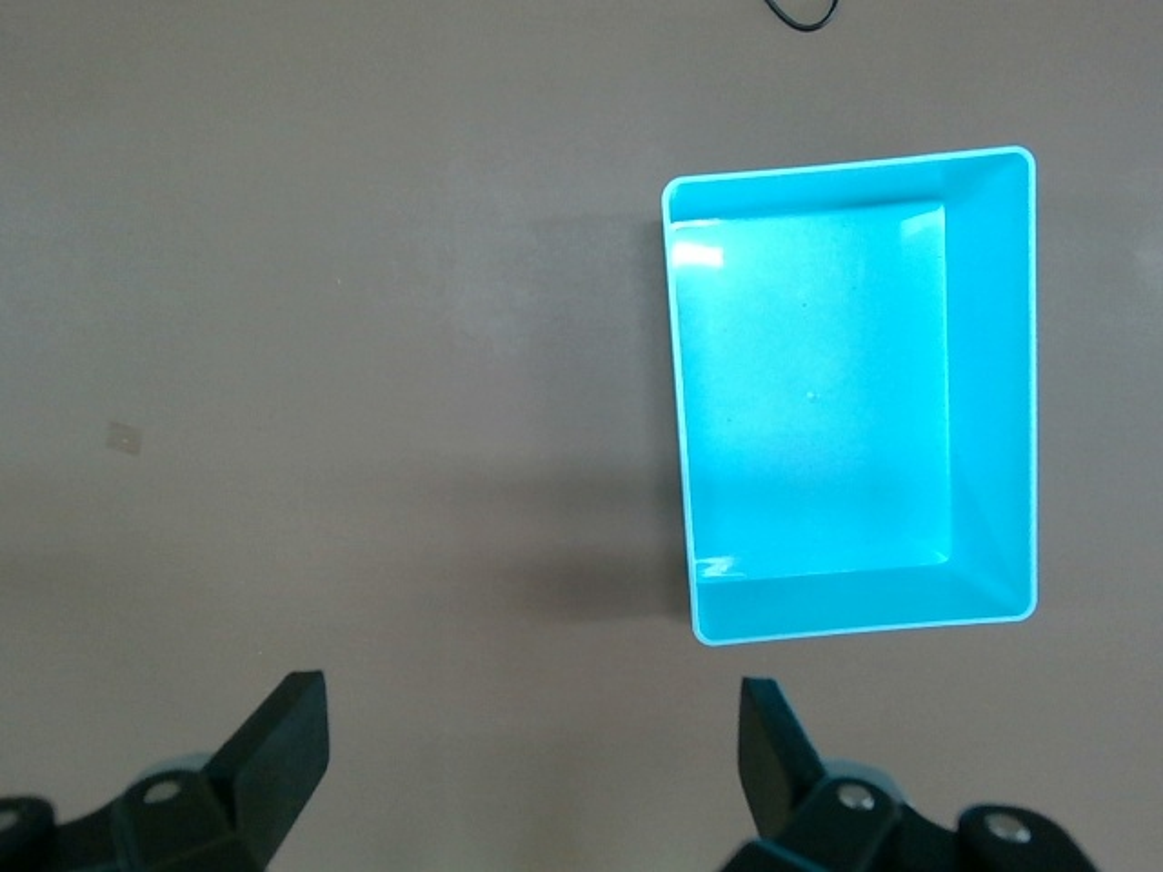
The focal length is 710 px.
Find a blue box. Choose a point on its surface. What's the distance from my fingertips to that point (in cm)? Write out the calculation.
Where the fingertips would meet: at (539, 694), depth ≈ 16.4 cm
Blue box: at (854, 327), depth ≈ 56.1 cm
Ahead = object depth - fingertip depth = 56.1 - 16.4 = 39.7 cm
Right of the fingertips ≈ 22.6 cm
Down from the fingertips ≈ -14.9 cm
Distance = sqrt(ahead^2 + right^2 + down^2) = sqrt(39.7^2 + 22.6^2 + (-14.9)^2) = 48.1 cm
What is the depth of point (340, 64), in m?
0.543
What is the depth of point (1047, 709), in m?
0.596
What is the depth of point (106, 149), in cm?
55.4
